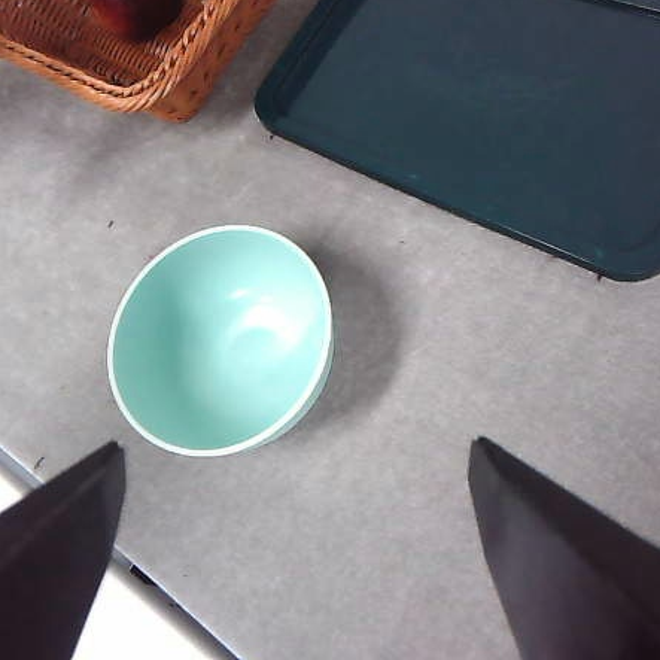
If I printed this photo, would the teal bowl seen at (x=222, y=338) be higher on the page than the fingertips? Yes.
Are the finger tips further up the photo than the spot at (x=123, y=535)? Yes.
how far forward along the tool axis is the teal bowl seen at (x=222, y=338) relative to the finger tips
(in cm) It's 25.0 cm.
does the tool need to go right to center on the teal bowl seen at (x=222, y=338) No
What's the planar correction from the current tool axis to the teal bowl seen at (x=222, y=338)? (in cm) Go 4.3 cm left and 8.9 cm down.
